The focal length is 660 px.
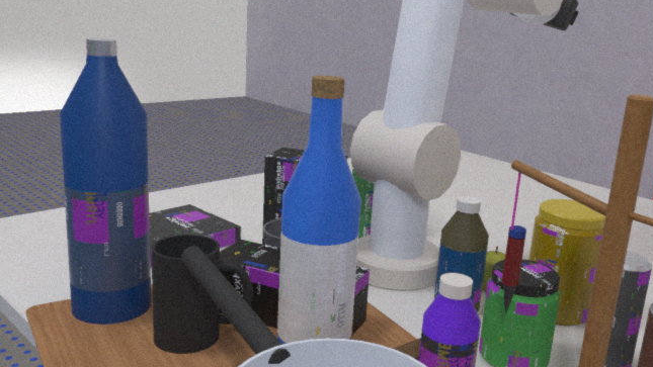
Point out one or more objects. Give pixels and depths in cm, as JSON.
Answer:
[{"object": "bottle", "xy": [464, 246], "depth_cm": 79.6}]

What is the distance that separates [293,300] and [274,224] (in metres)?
0.25

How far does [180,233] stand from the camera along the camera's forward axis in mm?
980

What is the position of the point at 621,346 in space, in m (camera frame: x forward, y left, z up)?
(0.676, -0.309, -0.171)

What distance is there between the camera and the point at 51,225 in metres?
1.05

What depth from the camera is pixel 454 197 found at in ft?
4.29

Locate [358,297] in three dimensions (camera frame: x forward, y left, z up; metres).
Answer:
(0.757, -0.037, -0.131)

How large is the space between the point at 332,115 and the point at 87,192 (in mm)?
289

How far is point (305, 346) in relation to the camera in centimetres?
55.8

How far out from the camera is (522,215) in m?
1.22

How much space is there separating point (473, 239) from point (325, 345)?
0.30 meters

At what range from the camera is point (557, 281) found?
678 mm

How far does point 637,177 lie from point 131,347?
0.53 metres

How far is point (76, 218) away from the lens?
733 mm

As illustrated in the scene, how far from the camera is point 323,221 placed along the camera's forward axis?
2.009 ft
